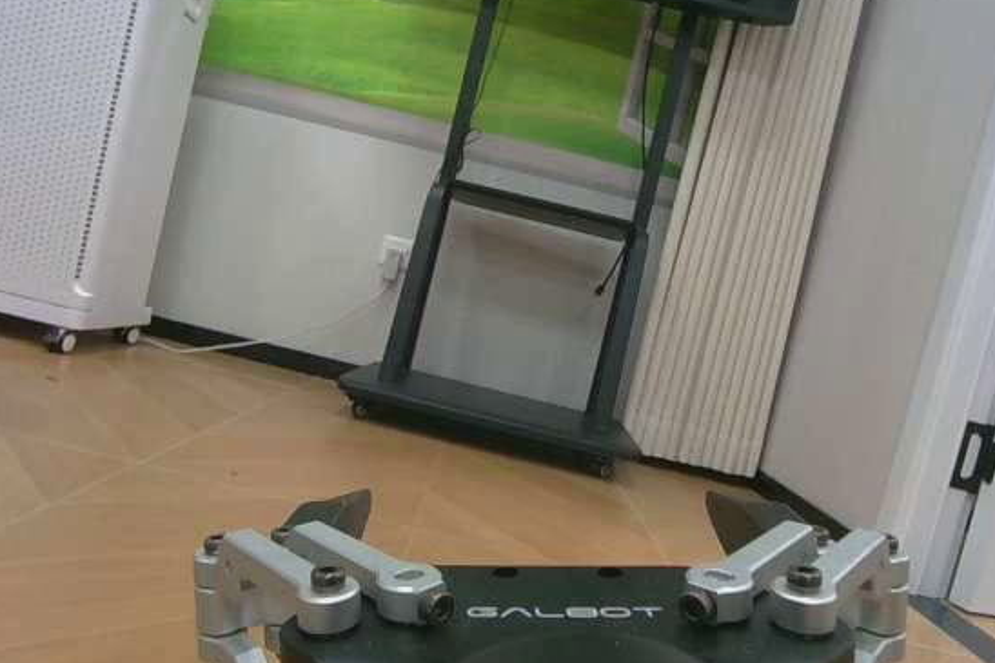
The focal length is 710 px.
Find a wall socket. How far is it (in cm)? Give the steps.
Position in the image: (394, 249)
Edge pixels: (387, 282), (399, 237)
Span in the image = sqrt((399 - 387)^2 + (282 - 237)^2) = 47 px
Physical span ≈ 13.6 cm
Distance from the camera = focal length * physical span / span in the image = 710 * 13.6 / 47 = 205.4 cm
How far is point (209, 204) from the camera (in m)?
1.997
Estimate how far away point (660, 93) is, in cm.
197.9
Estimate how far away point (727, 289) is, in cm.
186.8
